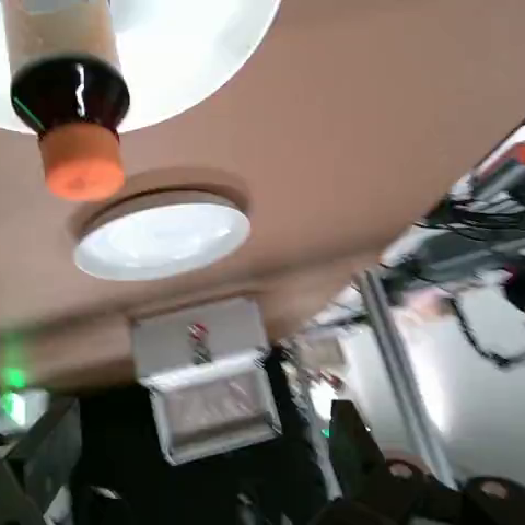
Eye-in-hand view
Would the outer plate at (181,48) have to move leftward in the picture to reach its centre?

No.

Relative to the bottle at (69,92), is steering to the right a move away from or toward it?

Away from.

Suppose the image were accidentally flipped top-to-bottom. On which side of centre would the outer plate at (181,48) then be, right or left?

Left.

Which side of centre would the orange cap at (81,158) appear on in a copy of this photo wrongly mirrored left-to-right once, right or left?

Right.

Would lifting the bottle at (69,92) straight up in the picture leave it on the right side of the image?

No.

